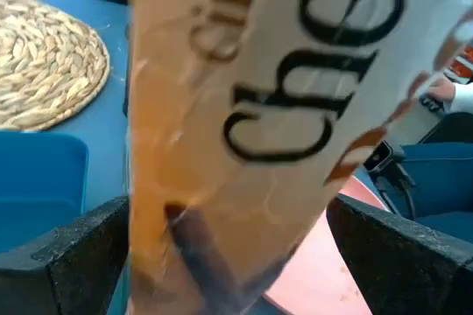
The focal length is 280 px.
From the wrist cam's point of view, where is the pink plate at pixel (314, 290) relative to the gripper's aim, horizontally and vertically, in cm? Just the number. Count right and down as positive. 8.1, 13.0
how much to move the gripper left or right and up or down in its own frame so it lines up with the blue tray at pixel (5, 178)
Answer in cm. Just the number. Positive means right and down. -15.7, 2.7
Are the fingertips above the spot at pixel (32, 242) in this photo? yes
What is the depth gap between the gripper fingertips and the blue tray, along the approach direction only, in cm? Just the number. 9.0
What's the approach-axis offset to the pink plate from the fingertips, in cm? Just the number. 9.1
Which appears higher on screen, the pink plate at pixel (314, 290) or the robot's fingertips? the robot's fingertips
